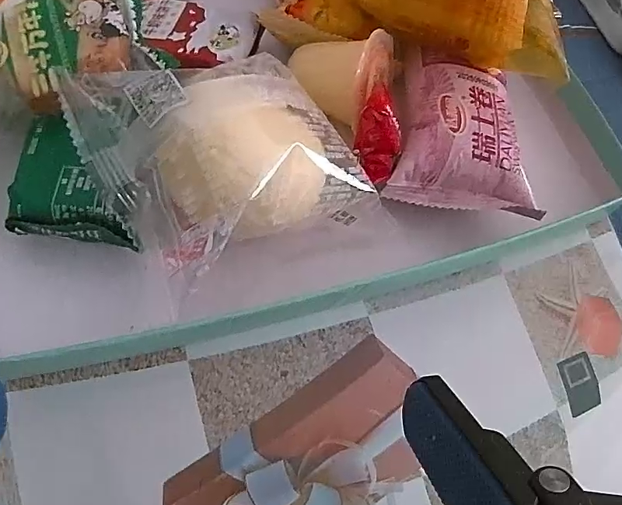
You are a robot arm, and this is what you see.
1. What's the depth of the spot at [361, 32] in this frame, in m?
0.193 metres
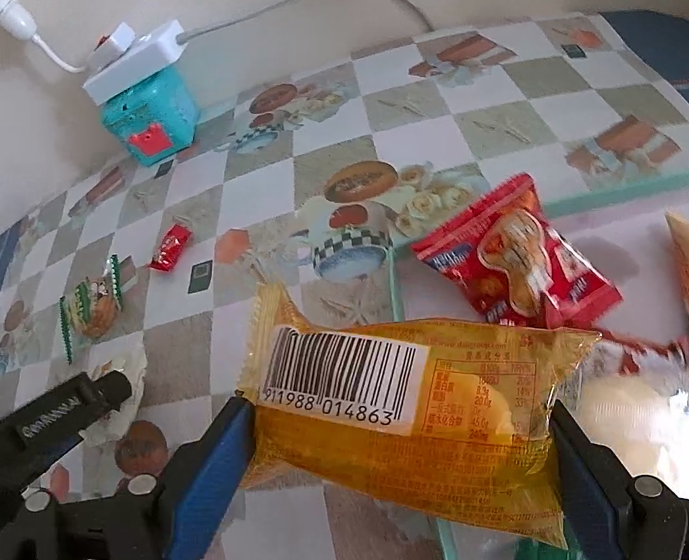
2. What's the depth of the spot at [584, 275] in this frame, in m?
0.169 metres
